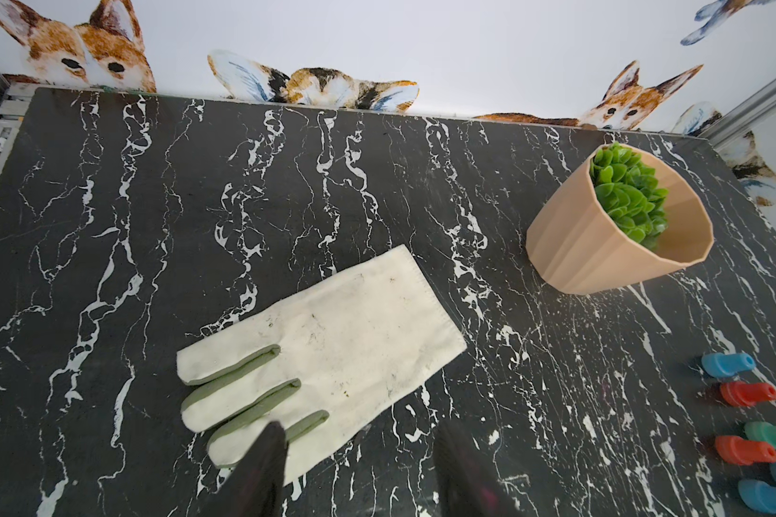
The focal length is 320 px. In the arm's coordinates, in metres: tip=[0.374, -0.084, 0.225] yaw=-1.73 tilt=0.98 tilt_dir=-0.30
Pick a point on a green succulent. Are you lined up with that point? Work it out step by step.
Green succulent: pixel (631, 197)
Going straight down, the gripper lands at: (313, 442)
Gap right in the picture ≈ 0.281 m
Gap up in the picture ≈ 0.193 m
Picture right, in the arm's axes = (cos(yaw), sin(yaw)) = (cos(-1.73), sin(-1.73)) = (-0.159, -0.987)
Picture up, in the arm's axes = (-sin(yaw), cos(yaw)) = (0.987, -0.159)
Move = gap right × picture right + gap up × picture up = 0.281 × (-0.159, -0.987) + 0.193 × (0.987, -0.159) = (0.146, -0.308) m
New position = tip + move = (0.374, -0.084) + (0.146, -0.308) = (0.520, -0.392) m
Length of the move = √(0.146² + (-0.308)²) = 0.341 m
Lined up (within 0.02 m)? 0.341 ≥ 0.02, so no
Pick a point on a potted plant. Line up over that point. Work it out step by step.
Potted plant: pixel (621, 226)
Going straight down, the gripper lands at: (313, 442)
Gap right in the picture ≈ 0.275 m
Gap up in the picture ≈ 0.170 m
Picture right, in the arm's axes = (cos(yaw), sin(yaw)) = (cos(-1.73), sin(-1.73)) = (-0.159, -0.987)
Picture up, in the arm's axes = (-sin(yaw), cos(yaw)) = (0.987, -0.159)
Move = gap right × picture right + gap up × picture up = 0.275 × (-0.159, -0.987) + 0.170 × (0.987, -0.159) = (0.124, -0.298) m
New position = tip + move = (0.374, -0.084) + (0.124, -0.298) = (0.498, -0.382) m
Length of the move = √(0.124² + (-0.298)²) = 0.323 m
Lined up to begin with (within 0.02 m)? 0.323 ≥ 0.02, so no
